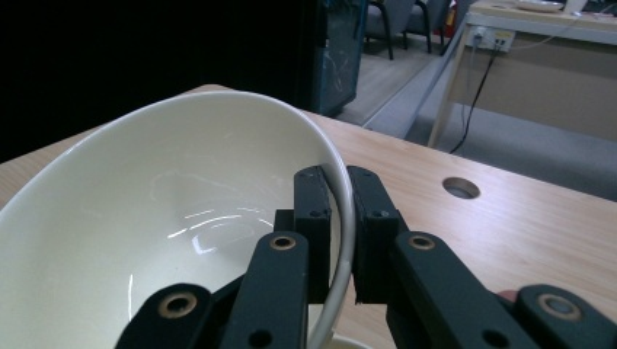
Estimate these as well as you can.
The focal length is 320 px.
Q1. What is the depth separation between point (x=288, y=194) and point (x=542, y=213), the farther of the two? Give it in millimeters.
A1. 226 mm

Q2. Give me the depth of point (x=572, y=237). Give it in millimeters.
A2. 365 mm

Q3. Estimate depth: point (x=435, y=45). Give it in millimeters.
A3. 3638 mm

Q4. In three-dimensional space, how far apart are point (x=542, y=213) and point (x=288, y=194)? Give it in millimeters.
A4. 384 mm

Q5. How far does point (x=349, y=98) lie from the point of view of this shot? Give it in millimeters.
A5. 2064 mm

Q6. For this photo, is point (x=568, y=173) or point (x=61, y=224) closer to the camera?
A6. point (x=61, y=224)

